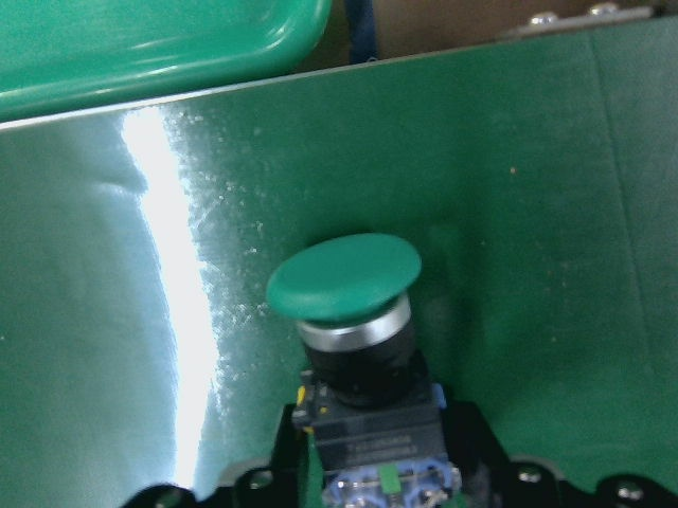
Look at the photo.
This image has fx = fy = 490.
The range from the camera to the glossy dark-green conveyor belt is 0.126 meters.
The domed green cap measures 0.038 meters across.
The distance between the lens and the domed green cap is 0.114 meters.
